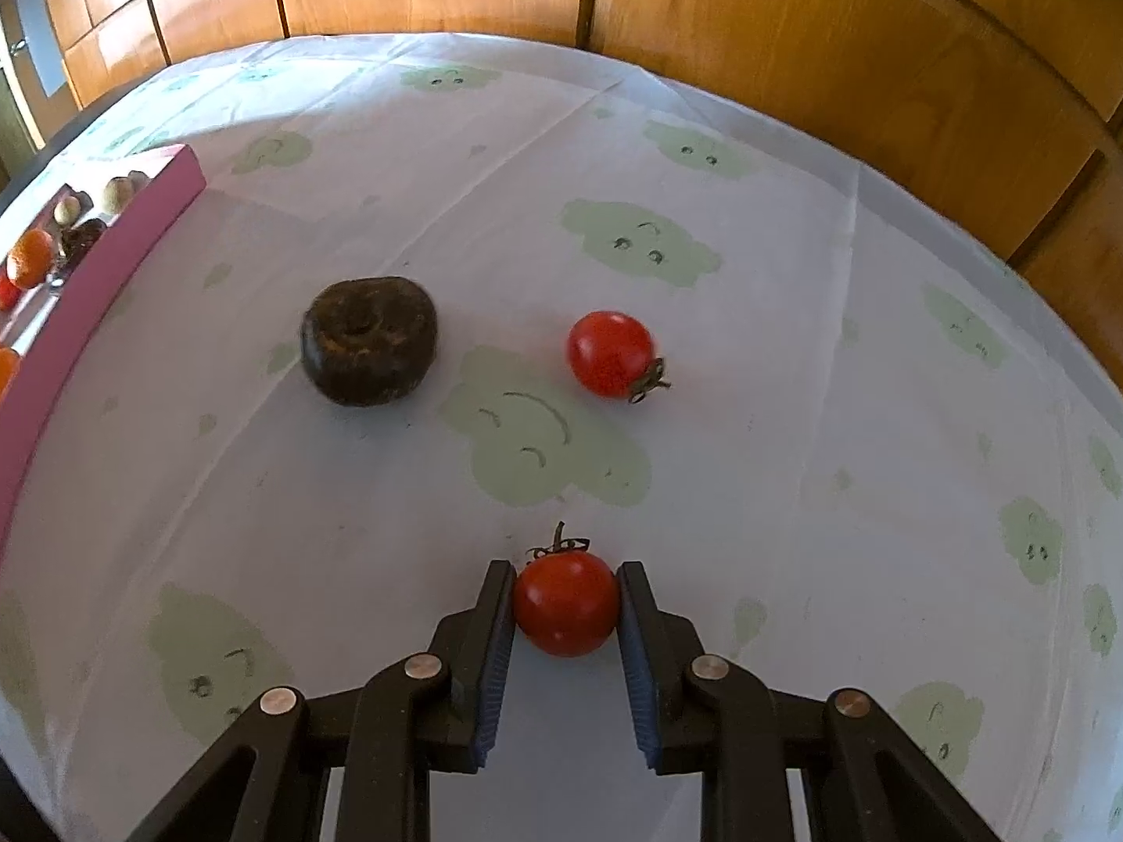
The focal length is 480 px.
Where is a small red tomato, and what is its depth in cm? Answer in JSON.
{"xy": [568, 591], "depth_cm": 10.4}
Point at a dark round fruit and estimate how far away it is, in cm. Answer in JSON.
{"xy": [368, 333], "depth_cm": 12.5}
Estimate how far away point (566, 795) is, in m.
0.101
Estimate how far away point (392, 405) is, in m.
0.142
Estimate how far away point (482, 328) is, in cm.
15.6
